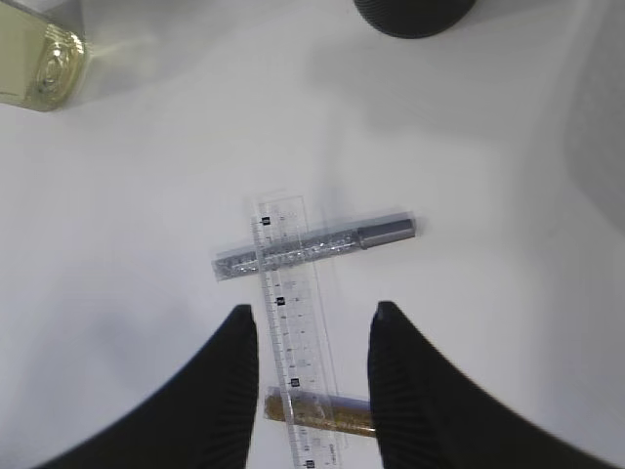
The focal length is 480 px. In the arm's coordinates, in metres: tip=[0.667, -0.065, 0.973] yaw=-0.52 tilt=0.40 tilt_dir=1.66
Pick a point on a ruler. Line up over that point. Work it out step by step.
Ruler: at (289, 283)
Going straight down, the gripper lands at: (371, 230)
Gap right in the picture ~ -0.053 m
Gap up in the picture ~ -0.038 m
Picture right, in the arm's axes = (cos(yaw), sin(yaw)) = (cos(-0.52), sin(-0.52)) = (0.868, -0.497)
Picture up, in the arm's axes = (-sin(yaw), cos(yaw)) = (0.497, 0.868)
Move = gap right * picture right + gap up * picture up = -0.053 * (0.868, -0.497) + (-0.038) * (0.497, 0.868) = (-0.065, -0.007) m
Target = tip + move = (0.667, -0.065) + (-0.065, -0.007) = (0.602, -0.072) m
Distance to move = sqrt((-0.065)**2 + (-0.007)**2) = 0.065 m
Lined up before moving (within 0.02 m)? 0.065 >= 0.02, so no
